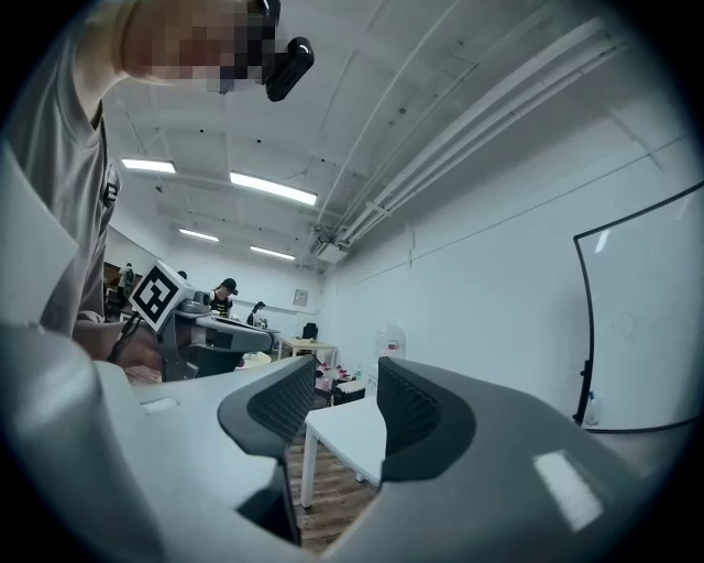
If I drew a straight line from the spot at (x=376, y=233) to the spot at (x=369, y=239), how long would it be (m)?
0.26 m.

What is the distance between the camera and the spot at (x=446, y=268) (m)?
1.47 m.

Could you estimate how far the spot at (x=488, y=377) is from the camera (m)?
0.87 m.

